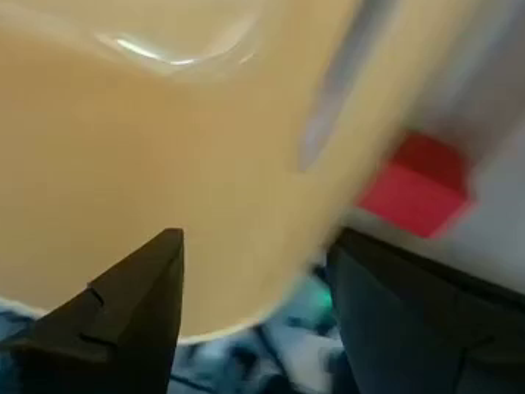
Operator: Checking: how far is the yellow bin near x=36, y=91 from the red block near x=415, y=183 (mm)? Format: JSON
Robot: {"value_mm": 155}
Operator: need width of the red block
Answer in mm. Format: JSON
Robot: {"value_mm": 38}
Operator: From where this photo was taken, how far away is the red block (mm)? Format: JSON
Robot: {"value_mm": 192}
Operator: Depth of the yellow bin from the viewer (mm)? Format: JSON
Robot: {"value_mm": 185}
